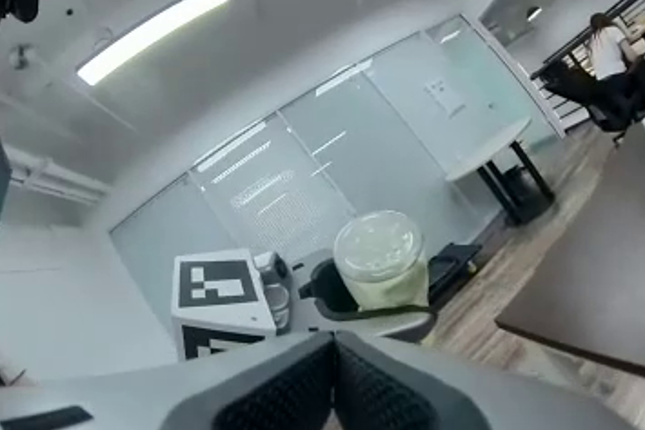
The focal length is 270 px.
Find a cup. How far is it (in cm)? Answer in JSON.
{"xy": [378, 258], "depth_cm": 18.3}
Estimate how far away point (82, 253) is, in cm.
232.6
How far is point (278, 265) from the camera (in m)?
0.22
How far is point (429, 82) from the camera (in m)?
3.18
